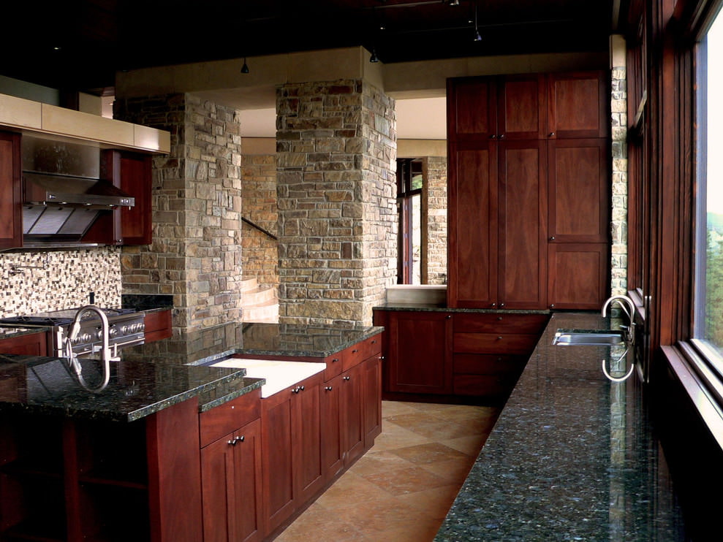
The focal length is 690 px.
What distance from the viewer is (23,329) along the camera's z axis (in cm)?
485

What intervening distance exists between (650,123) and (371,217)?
339 centimetres

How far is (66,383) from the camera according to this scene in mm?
2647

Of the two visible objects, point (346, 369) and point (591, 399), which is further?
point (346, 369)

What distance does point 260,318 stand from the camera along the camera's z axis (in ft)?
29.1

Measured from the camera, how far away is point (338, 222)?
6.04m

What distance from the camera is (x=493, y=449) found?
2.02 m

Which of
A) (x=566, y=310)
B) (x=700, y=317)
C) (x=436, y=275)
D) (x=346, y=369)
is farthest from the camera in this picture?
(x=436, y=275)

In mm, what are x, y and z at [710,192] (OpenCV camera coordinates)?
(1176, -265, 2337)

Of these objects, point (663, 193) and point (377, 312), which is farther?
point (377, 312)

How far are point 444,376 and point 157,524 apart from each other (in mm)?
4047

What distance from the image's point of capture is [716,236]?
2146mm

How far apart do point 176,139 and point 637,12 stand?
154 inches

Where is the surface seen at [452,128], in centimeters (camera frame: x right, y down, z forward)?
(79, -123, 602)

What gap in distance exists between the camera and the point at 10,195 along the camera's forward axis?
4.89 metres

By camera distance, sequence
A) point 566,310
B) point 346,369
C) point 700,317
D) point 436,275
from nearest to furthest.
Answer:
point 700,317 → point 346,369 → point 566,310 → point 436,275

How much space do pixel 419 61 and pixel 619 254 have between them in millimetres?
2453

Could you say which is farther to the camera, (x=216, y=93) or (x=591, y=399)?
(x=216, y=93)

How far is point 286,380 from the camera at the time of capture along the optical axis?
11.5 ft

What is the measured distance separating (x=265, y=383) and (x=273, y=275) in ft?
25.6

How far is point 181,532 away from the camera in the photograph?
2547 mm

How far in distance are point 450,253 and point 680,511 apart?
4536mm

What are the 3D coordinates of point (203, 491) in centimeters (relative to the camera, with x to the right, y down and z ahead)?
(-61, 85, 267)
